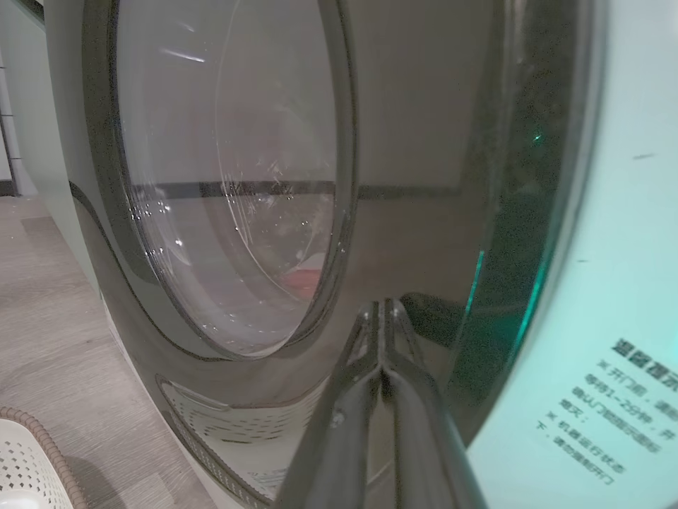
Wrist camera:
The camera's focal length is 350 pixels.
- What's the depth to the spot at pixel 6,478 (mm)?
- 419 mm
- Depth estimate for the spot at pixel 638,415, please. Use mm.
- 88 mm
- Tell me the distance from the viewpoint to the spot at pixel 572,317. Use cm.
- 9 cm
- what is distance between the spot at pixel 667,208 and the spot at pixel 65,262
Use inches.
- 41 in
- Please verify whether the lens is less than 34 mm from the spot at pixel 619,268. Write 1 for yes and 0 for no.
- 0
